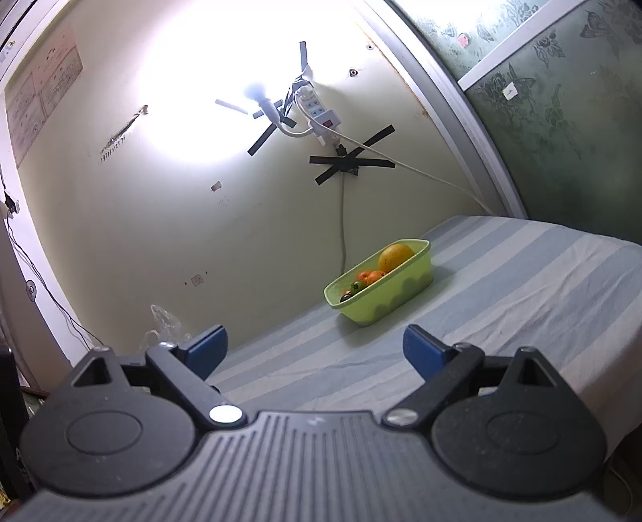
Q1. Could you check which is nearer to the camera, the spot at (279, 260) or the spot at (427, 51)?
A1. The spot at (427, 51) is nearer.

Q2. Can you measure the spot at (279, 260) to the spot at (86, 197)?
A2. The distance is about 27.9 inches.

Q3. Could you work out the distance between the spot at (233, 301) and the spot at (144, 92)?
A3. It's about 27.5 inches.

